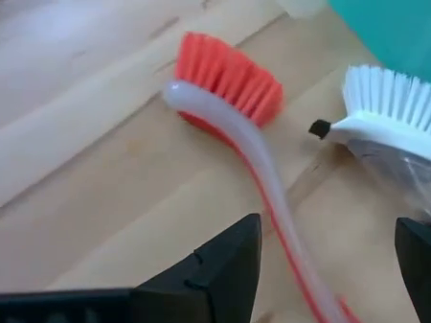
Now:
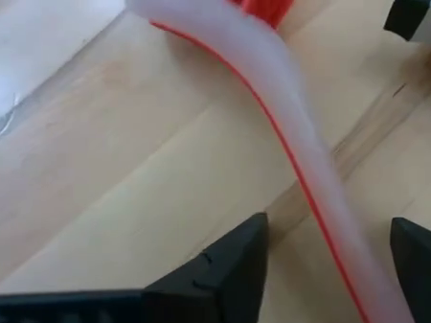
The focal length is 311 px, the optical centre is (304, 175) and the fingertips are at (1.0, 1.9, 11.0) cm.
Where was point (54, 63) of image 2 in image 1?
[91, 137]
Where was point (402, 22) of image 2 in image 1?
[319, 130]
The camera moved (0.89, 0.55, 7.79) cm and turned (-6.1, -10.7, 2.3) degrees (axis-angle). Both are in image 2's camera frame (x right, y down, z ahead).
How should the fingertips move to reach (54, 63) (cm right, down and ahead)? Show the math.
In image 1: (91, 137)
Lens distortion: small
Corrected for the turn = (91, 137) rotated by (6.1, 10.7, -2.3) degrees = (163, 115)
Parallax in x = 163 - 54 = 109 px
Pixels from centre = 163 - 304 = -141 px
Depth = (focal length * move right - pixels from centre * move ahead) / parallax = (311 * 0.89 - (-141) * 7.79) / 109 = (276.79 - (-1098.39)) / 109 = 1375.18 / 109 = 12.6 cm
Right of the camera: about -10.3 cm
Down from the camera: about -4.6 cm
From the fingertips = (right, down, depth) - fingertips = (-10.3, -4.6, 12.6) - (1.0, 1.9, 11.0) = (-11.3, -6.5, 1.6) cm
Between the fingers? no
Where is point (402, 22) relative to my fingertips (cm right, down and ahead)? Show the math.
In image 1: (319, 130)
Lens distortion: small
Corrected for the turn = (319, 130) rotated by (6.1, 10.7, -2.3) degrees = (377, 92)
Parallax in y = 92 - 22 = 70 px
Pixels from centre = 92 - 175 = -83 px
Depth = (focal length * move down - pixels from centre * move ahead) / parallax = (311 * 0.55 - (-83) * 7.79) / 70 = (171.05 - (-646.57)) / 70 = 817.62 / 70 = 11.7 cm
Right of the camera = (x - centre x) * depth / focal length = (402 - 304) * 11.7 / 311 = 3.7 cm
Down from the camera = (y - centre y) * depth / focal length = (22 - 175) * 11.7 / 311 = -5.8 cm
From the fingertips = (right, down, depth) - fingertips = (3.7, -5.8, 11.7) - (1.0, 1.9, 11.0) = (2.7, -7.7, 0.7) cm
Between the fingers? no
